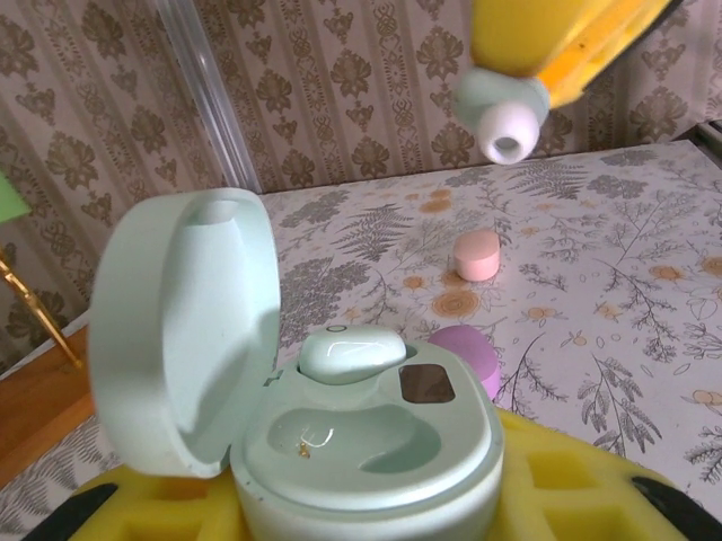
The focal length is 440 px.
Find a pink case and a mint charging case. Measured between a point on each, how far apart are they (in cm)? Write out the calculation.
Pink case: at (476, 255), depth: about 38.2 cm
Mint charging case: at (372, 451), depth: about 6.1 cm
Offset in the image plane: about 10.4 cm
Depth offset = 38.2 - 6.1 = 32.1 cm
Distance = sqrt(offset in the image plane^2 + depth offset^2) = sqrt(10.4^2 + 32.1^2) = 33.7 cm
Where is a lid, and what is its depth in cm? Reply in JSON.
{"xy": [186, 344], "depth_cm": 6.9}
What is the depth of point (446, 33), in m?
0.62
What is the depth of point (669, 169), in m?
0.49
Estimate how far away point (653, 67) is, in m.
0.57
